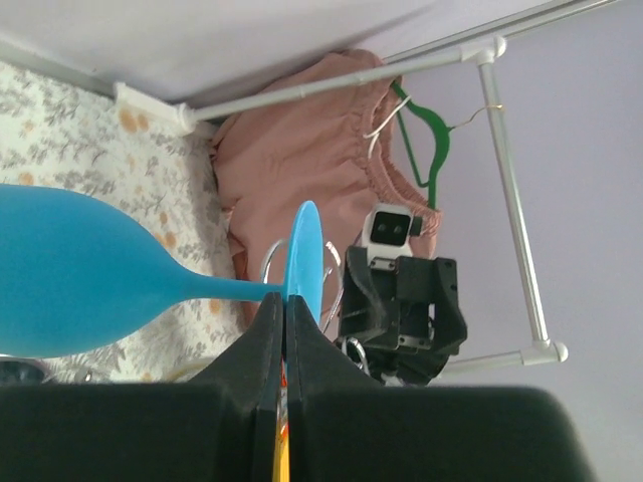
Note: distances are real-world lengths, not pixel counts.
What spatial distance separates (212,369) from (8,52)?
0.586 meters

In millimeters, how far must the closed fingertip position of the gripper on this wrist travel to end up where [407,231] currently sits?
356

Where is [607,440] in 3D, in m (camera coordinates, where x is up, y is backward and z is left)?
(-0.384, -0.854, -0.548)

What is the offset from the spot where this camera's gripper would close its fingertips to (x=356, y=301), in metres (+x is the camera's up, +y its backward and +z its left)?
(-0.040, -0.284, -0.046)

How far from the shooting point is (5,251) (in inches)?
4.46

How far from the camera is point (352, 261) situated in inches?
17.44

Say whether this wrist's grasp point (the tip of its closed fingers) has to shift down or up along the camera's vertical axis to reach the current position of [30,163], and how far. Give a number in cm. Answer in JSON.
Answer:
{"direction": "up", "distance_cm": 11.2}

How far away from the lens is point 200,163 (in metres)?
0.872

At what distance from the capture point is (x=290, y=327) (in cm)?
10.8

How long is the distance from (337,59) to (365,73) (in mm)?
66

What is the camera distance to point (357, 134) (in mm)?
734

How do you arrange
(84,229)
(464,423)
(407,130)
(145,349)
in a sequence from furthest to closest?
(407,130), (145,349), (84,229), (464,423)

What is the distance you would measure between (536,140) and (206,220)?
0.641 m

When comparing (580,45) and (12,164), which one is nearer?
(12,164)

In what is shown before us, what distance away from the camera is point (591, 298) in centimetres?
82.7

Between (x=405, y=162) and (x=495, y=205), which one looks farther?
(x=495, y=205)

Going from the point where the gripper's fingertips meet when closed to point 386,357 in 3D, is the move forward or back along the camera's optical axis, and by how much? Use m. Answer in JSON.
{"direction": "forward", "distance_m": 0.380}

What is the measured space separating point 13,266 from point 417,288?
15.63 inches

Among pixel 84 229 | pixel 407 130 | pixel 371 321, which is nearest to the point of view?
pixel 84 229

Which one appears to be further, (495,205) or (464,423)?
(495,205)

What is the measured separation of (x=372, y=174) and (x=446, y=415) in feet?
2.284

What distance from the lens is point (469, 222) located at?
850mm

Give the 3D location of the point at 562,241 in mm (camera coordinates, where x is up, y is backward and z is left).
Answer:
(-1, -825, -445)

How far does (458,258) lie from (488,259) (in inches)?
2.15

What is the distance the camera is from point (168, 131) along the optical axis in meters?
0.782

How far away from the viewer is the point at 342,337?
1.403ft

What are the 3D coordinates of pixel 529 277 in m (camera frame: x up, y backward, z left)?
(-0.055, -0.667, -0.313)
